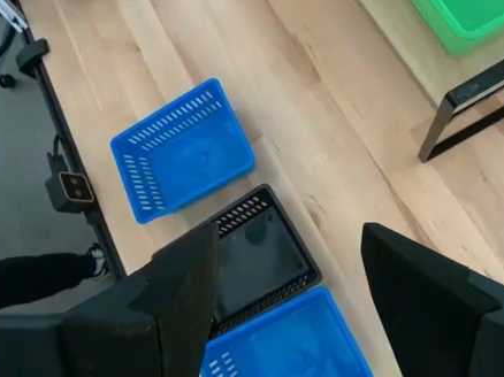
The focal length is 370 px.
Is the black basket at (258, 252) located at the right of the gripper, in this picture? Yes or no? No.
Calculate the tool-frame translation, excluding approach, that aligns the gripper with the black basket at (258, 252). 0.016 m left, then 0.182 m down.
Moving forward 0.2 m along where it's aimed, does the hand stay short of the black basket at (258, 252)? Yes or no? Yes.
